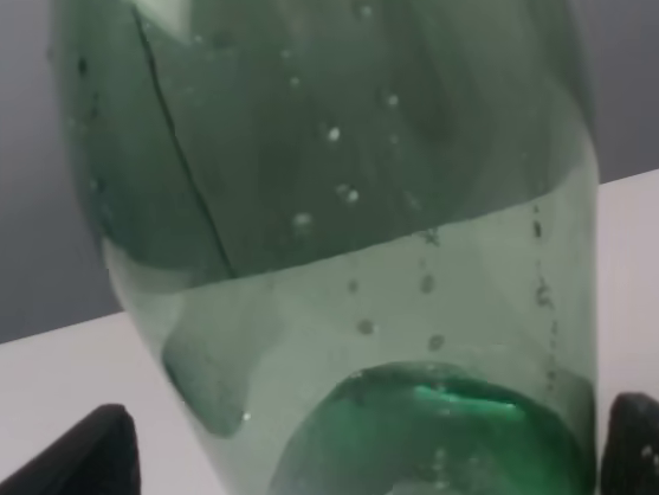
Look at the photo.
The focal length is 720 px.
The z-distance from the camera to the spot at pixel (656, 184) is 12 inches.
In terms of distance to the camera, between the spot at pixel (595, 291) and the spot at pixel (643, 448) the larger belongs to the spot at pixel (595, 291).
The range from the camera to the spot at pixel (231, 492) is 9 inches.
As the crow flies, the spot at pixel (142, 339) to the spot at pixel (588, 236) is 8 inches.
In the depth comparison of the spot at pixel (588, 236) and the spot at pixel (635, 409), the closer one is the spot at pixel (635, 409).
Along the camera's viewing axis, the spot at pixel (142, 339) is 12 inches out.
